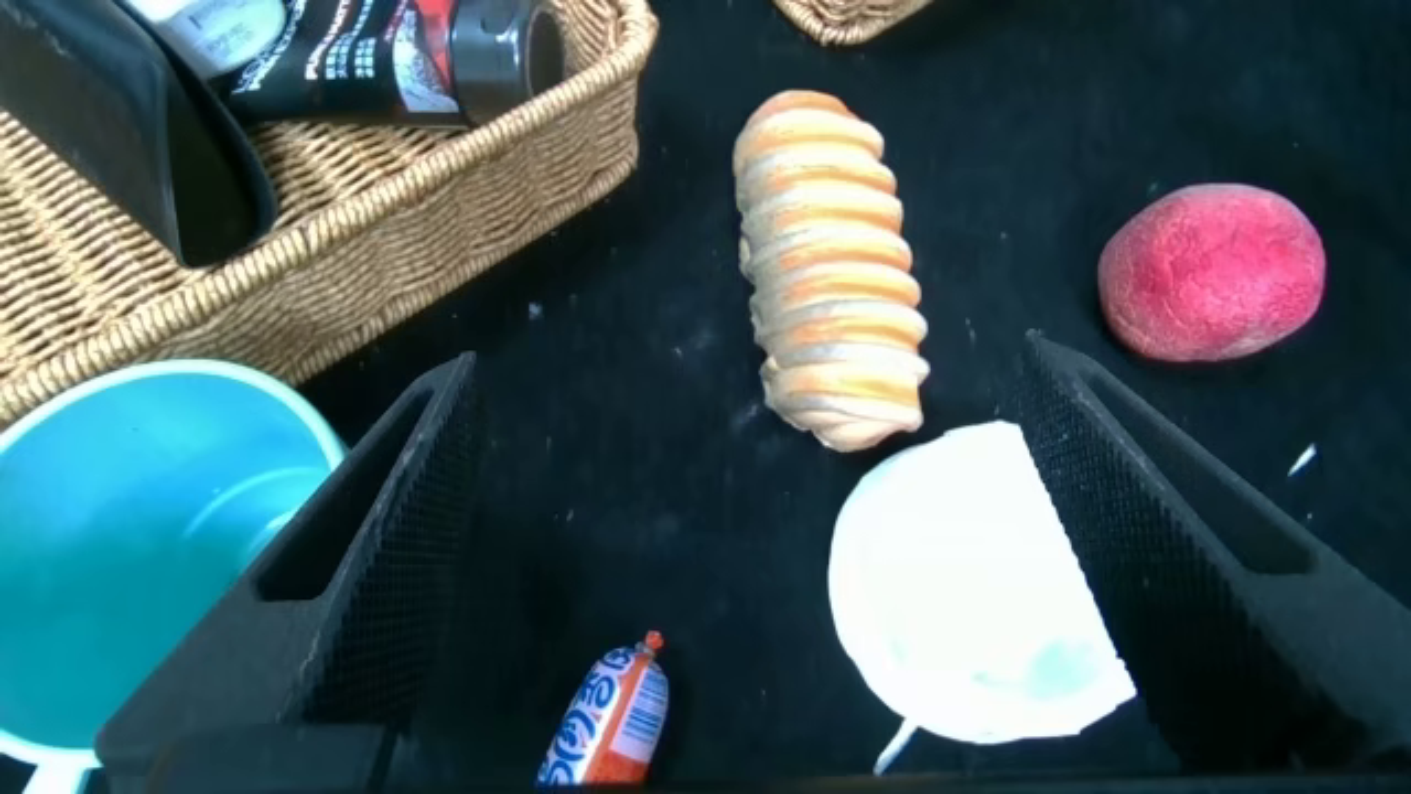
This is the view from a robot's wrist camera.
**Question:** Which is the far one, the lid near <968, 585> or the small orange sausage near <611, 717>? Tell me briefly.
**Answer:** The lid, by depth.

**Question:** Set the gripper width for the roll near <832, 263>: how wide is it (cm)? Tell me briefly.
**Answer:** Something like 5.9 centimetres.

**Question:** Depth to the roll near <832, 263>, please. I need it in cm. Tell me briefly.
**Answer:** That's 24.8 centimetres.

